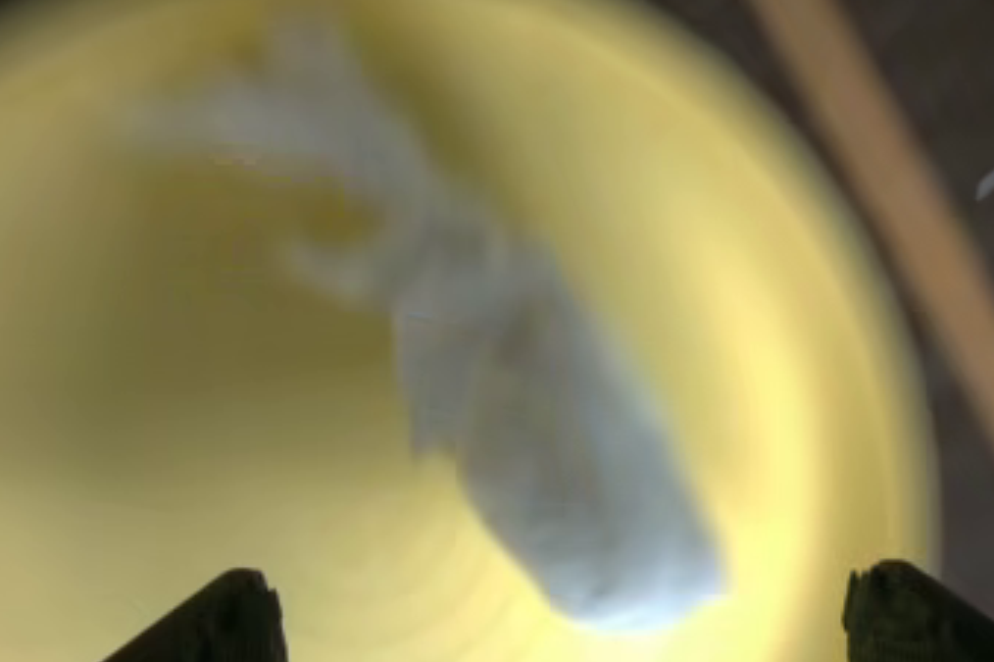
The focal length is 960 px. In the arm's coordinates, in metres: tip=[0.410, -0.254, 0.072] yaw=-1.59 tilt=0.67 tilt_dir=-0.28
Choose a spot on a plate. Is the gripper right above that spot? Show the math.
Plate: at (30, 410)
Going straight down, the gripper lands at: (466, 547)
Offset right in the picture: about -0.072 m
Offset up in the picture: about 0.022 m
Picture right, in the arm's axes = (cos(yaw), sin(yaw)) = (cos(-1.59), sin(-1.59)) = (-0.019, -1.000)
Picture up, in the arm's axes = (-sin(yaw), cos(yaw)) = (1.000, -0.019)
Move = offset right * picture right + offset up * picture up = -0.072 * (-0.019, -1.000) + 0.022 * (1.000, -0.019) = (0.023, 0.072) m
Goal = tip + move = (0.410, -0.254) + (0.023, 0.072) = (0.433, -0.182) m
Distance to move = sqrt(0.023^2 + 0.072^2) = 0.076 m
Lined up (within 0.02 m)? 0.076 >= 0.02, so no
